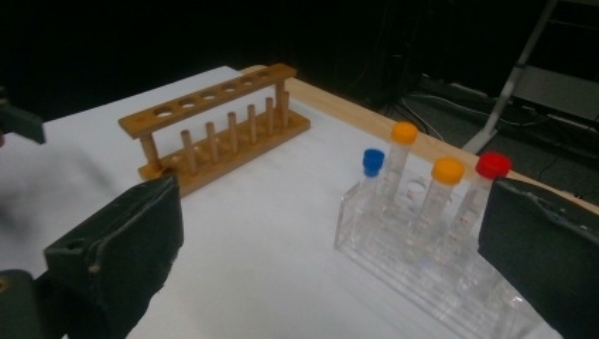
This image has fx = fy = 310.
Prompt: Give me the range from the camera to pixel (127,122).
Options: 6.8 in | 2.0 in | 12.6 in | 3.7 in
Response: 12.6 in

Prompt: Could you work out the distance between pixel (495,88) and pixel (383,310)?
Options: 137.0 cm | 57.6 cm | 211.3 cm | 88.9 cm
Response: 211.3 cm

